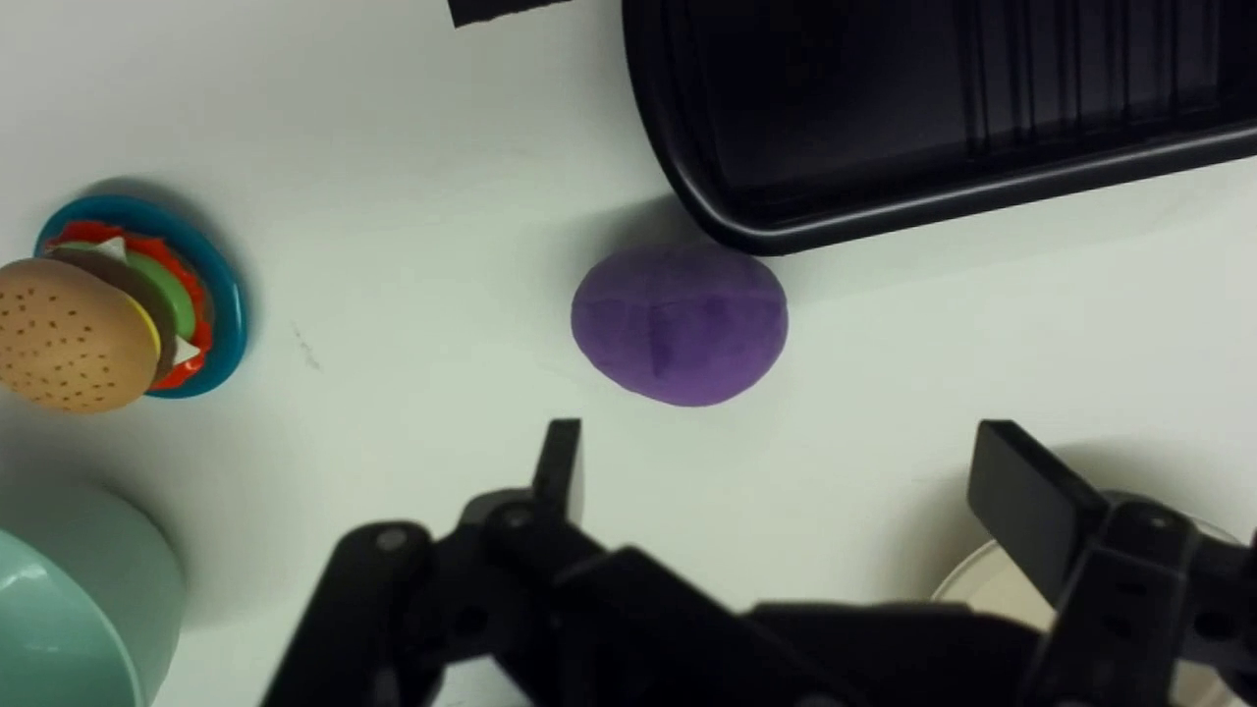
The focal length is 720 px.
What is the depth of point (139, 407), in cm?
36.9
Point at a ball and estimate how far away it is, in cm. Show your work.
Position in the image: (680, 324)
Edges: (572, 335), (787, 315)
Size in the image = √((787 − 572)² + (335 − 315)²) = 216 px
True size ≈ 8.2 cm
Distance = focal length × true size ÷ size in the image = 720 × 8.2 ÷ 216 = 27.3 cm
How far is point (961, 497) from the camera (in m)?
0.352
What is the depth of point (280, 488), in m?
0.380
